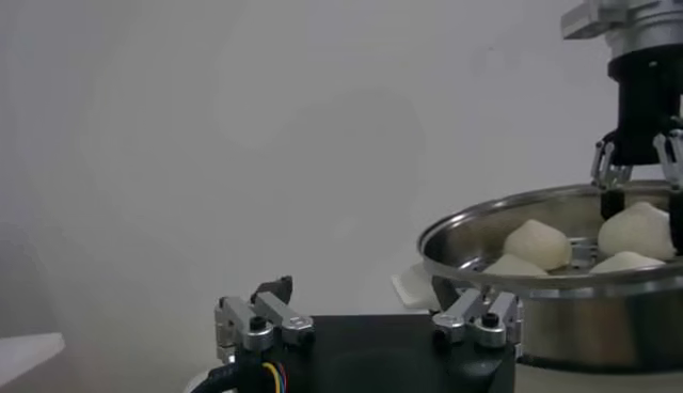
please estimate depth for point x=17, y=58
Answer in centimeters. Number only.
60
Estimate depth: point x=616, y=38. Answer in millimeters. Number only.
364
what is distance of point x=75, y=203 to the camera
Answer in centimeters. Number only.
64
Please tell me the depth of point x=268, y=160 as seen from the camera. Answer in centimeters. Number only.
66
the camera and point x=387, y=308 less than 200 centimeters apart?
yes
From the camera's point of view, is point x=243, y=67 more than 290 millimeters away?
yes
